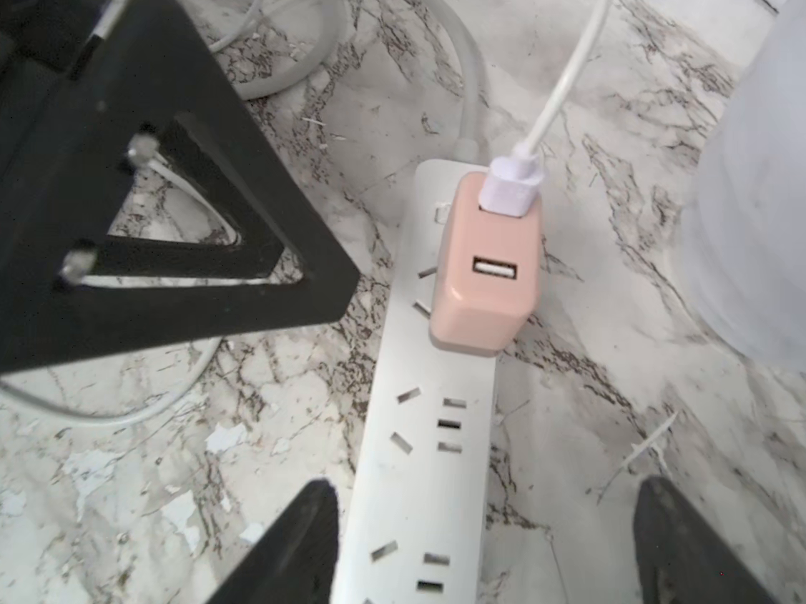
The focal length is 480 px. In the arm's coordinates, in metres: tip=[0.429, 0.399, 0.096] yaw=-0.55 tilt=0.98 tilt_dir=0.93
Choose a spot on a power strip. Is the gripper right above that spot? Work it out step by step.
Power strip: pixel (415, 522)
Spot straight below the gripper: (452, 514)
Gap right in the picture ≈ -0.011 m
Gap up in the picture ≈ -0.002 m
Picture right, in the arm's axes = (cos(yaw), sin(yaw)) = (cos(-0.55), sin(-0.55)) = (0.853, -0.523)
Picture up, in the arm's axes = (-sin(yaw), cos(yaw)) = (0.523, 0.853)
Move = gap right × picture right + gap up × picture up = -0.011 × (0.853, -0.523) + (-0.002) × (0.523, 0.853) = (-0.010, 0.004) m
Goal = tip + move = (0.429, 0.399) + (-0.010, 0.004) = (0.419, 0.403) m
Length of the move = √((-0.010)² + 0.004²) = 0.011 m
Lined up (within 0.02 m)? 0.011 < 0.02, so yes
